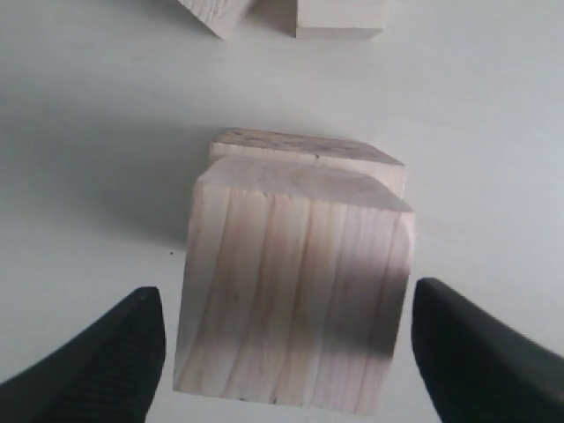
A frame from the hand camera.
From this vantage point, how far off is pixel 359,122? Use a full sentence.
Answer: In camera coordinates, pixel 359,122 has a depth of 9.7 inches.
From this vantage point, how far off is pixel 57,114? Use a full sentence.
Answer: In camera coordinates, pixel 57,114 has a depth of 9.8 inches.
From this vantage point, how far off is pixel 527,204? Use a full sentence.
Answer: In camera coordinates, pixel 527,204 has a depth of 10.1 inches.
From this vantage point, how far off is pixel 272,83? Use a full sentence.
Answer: In camera coordinates, pixel 272,83 has a depth of 9.6 inches.
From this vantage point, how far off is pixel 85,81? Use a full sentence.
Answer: In camera coordinates, pixel 85,81 has a depth of 9.6 inches.
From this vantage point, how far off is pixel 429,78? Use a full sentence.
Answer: In camera coordinates, pixel 429,78 has a depth of 9.5 inches.
